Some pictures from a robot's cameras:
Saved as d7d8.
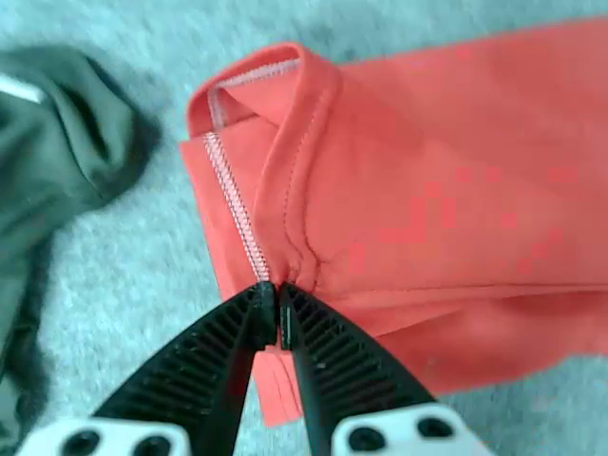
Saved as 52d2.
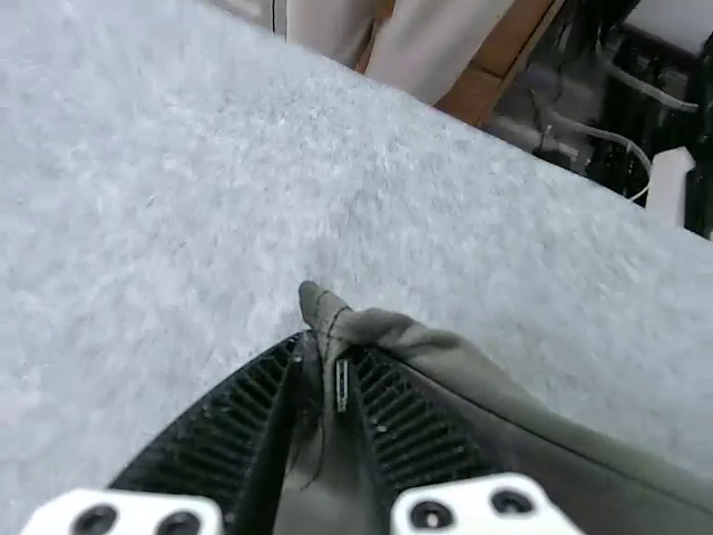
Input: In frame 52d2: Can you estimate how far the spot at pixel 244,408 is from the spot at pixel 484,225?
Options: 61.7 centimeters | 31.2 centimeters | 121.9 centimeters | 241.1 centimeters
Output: 31.2 centimeters
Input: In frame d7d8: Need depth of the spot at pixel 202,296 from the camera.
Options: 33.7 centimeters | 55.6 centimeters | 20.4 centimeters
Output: 20.4 centimeters
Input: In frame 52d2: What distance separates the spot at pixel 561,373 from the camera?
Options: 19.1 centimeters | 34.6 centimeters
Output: 34.6 centimeters
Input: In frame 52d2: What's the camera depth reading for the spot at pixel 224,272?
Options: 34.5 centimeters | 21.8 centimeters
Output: 34.5 centimeters
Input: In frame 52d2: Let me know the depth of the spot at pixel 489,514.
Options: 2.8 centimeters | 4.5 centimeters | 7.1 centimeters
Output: 7.1 centimeters
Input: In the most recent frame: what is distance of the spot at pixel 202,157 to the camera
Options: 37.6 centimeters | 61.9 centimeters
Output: 37.6 centimeters
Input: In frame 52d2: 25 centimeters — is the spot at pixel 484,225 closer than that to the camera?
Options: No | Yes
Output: No
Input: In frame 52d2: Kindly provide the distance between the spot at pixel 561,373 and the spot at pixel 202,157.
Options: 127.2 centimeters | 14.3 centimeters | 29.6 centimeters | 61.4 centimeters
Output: 29.6 centimeters
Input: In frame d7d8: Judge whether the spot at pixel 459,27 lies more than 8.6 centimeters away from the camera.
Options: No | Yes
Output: Yes
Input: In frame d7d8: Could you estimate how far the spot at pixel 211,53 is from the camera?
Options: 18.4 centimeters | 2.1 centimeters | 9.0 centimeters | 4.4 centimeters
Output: 18.4 centimeters
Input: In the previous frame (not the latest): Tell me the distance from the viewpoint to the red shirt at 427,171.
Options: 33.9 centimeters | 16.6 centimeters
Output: 16.6 centimeters
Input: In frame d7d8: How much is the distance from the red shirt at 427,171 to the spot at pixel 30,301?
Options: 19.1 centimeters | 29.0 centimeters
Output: 19.1 centimeters
